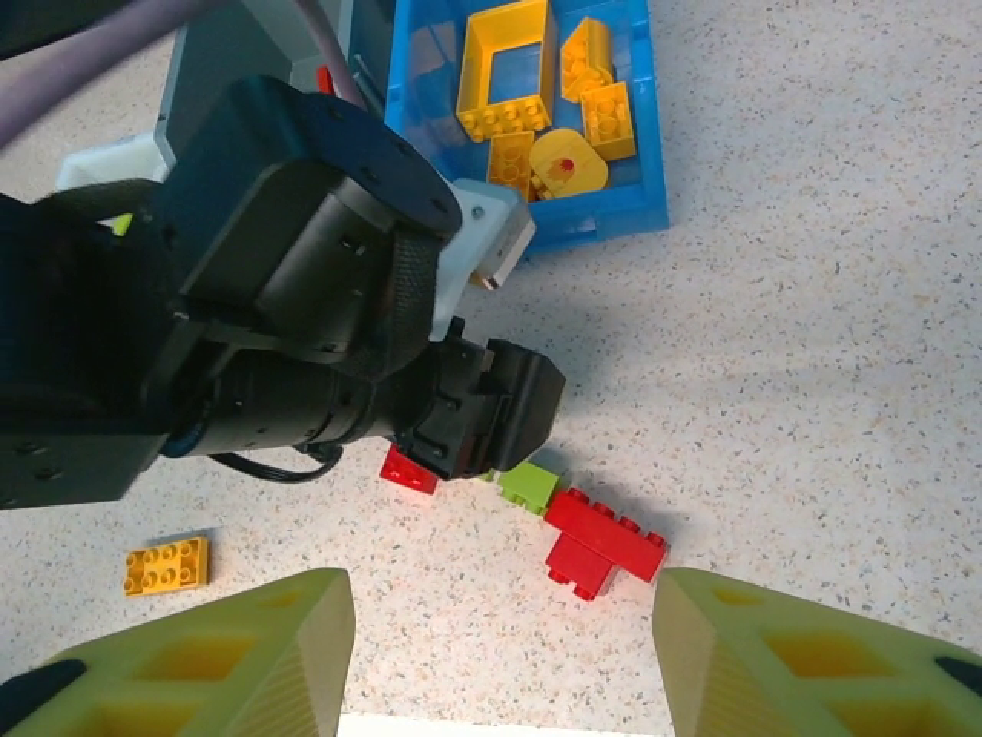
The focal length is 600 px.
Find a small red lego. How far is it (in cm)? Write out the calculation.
Position in the image: (407, 476)
Edges: (386, 461), (438, 480)
Size in the image = sqrt((438 - 386)^2 + (480 - 461)^2) = 55 px
Physical size ≈ 3.5 cm
Distance from the camera = focal length * physical size / size in the image = 600 * 3.5 / 55 = 38.2 cm
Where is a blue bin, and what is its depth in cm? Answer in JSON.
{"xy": [431, 26], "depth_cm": 40.6}
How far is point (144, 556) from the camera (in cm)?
41.4
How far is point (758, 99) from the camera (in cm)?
40.0
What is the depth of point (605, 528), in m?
0.314
